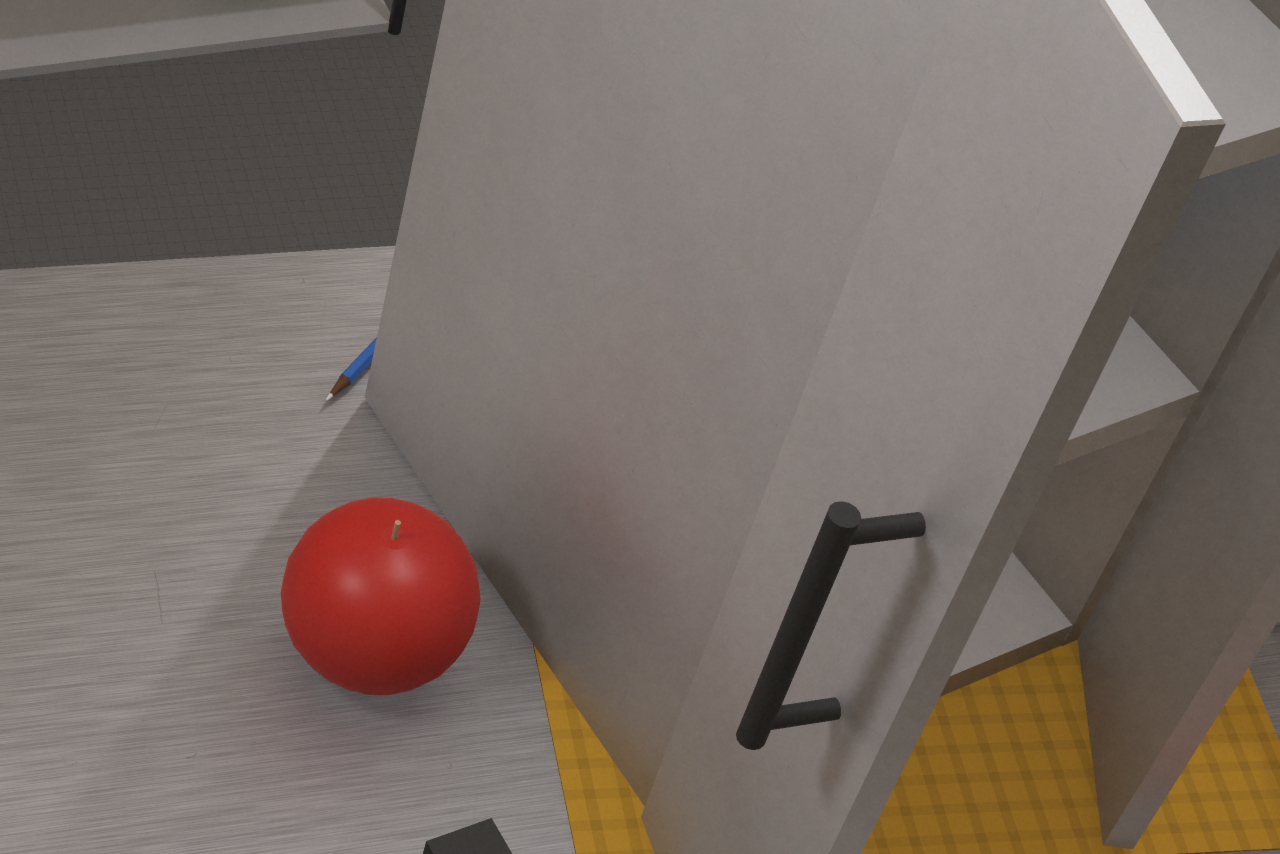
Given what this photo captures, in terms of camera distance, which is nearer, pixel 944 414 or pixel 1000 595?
pixel 944 414

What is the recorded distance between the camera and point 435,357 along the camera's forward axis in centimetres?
116.4

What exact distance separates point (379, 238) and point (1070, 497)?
138.8 centimetres

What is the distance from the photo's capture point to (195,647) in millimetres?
1122

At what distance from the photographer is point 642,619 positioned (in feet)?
3.515

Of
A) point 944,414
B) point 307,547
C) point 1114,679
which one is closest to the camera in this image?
point 944,414

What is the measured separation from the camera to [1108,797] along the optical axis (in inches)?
45.40

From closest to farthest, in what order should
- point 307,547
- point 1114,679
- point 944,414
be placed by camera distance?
point 944,414
point 307,547
point 1114,679

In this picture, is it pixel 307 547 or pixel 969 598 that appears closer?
pixel 969 598

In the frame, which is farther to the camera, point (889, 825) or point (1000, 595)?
point (1000, 595)

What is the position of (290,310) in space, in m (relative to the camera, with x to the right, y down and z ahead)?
(-0.169, -0.056, 1.268)

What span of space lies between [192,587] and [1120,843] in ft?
1.382

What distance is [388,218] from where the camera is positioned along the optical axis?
2512 mm

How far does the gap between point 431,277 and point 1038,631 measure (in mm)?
324

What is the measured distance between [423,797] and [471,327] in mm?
201

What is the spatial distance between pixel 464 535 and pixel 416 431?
5.4 cm

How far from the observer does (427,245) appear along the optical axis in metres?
1.140

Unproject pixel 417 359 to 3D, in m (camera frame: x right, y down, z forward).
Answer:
(-0.100, -0.030, 1.179)

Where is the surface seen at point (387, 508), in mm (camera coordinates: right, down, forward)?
(-106, 34, 1099)

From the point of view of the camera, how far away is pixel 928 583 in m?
0.842

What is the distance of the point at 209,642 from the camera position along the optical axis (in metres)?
1.126

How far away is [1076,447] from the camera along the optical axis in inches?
42.28

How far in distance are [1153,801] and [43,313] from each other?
1.821ft
